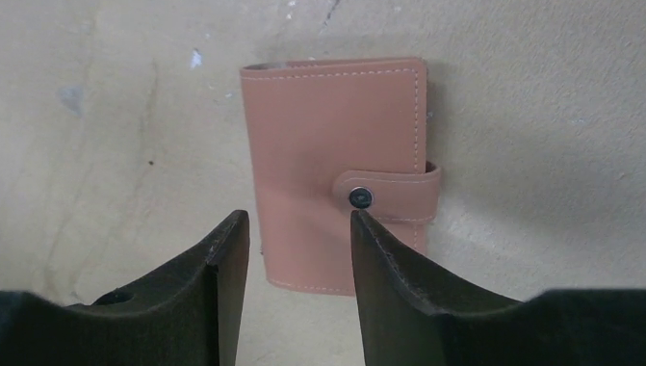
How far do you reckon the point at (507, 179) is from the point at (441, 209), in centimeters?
3.0
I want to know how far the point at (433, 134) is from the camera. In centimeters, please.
17.5
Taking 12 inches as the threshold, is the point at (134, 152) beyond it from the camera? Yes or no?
no
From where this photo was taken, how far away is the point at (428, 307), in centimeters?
6.5
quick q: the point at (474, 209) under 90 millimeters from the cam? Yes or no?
no
